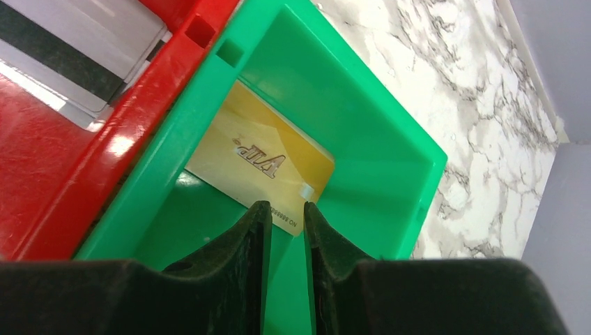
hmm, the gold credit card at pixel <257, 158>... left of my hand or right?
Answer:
left
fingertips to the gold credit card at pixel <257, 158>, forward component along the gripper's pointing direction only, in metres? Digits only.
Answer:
0.034
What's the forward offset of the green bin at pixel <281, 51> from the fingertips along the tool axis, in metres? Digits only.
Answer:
0.033
